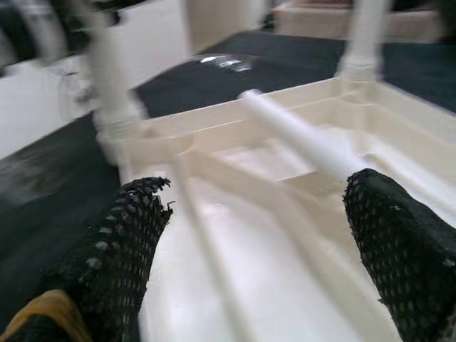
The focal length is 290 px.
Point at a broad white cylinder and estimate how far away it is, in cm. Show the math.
Position in the image: (292, 132)
Edges: (291, 146), (308, 124)
Size in pixels = √((308 - 291)² + (146 - 124)²) = 28 px
Real size ≈ 2.3 cm
Depth = focal length × real size / size in pixels = 290 × 2.3 / 28 = 23.8 cm
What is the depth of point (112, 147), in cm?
32.2
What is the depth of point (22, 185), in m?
0.326
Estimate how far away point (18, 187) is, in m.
0.324
